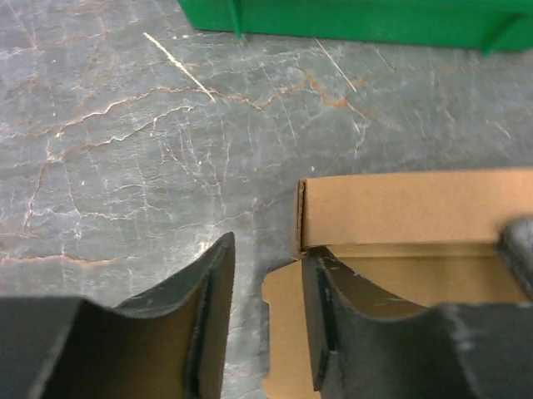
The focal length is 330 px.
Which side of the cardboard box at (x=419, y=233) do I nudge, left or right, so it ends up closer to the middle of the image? right
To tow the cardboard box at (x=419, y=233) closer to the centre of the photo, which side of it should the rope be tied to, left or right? left
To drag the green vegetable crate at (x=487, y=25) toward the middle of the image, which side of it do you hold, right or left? left
